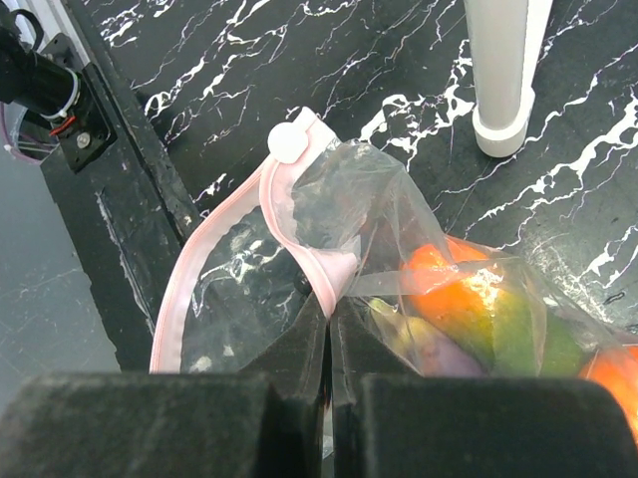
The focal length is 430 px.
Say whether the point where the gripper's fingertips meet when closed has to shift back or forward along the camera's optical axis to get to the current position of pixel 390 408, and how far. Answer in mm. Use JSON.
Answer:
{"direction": "back", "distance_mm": 116}

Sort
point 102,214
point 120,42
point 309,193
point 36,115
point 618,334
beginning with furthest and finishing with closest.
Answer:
point 36,115 > point 120,42 > point 102,214 > point 618,334 > point 309,193

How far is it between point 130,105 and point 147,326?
0.252 metres

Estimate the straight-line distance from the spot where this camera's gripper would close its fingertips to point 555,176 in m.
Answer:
0.234

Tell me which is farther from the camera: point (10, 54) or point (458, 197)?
point (10, 54)

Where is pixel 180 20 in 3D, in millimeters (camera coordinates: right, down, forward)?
(-154, -245, 488)

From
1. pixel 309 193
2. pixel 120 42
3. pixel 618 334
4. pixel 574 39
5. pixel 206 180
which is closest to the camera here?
pixel 309 193

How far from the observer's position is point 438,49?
35.5 cm

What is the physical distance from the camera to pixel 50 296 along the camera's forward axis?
0.494 m

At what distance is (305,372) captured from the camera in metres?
0.080

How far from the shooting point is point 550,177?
302mm

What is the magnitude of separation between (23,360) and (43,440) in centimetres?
57.2

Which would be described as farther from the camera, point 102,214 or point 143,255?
point 102,214

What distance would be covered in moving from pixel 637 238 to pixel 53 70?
0.583m

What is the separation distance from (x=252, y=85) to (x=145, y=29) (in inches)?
7.27

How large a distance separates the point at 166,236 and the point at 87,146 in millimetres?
168

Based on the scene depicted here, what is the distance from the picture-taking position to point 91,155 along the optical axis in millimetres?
503

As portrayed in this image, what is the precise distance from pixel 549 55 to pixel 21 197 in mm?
598

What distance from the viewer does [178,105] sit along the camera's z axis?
0.466 metres

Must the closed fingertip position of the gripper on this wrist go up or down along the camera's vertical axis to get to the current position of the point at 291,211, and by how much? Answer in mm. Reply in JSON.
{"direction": "up", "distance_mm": 31}

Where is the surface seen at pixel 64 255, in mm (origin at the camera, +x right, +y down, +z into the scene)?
(-288, 19, 496)

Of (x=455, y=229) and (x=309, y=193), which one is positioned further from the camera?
(x=455, y=229)

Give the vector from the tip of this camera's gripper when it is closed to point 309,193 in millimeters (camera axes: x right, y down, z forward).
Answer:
(-7, -39, 26)

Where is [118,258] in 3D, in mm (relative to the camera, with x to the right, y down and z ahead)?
(-211, 21, 460)

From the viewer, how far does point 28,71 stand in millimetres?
460

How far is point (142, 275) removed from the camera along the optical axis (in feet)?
1.456

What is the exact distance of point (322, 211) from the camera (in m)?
0.172
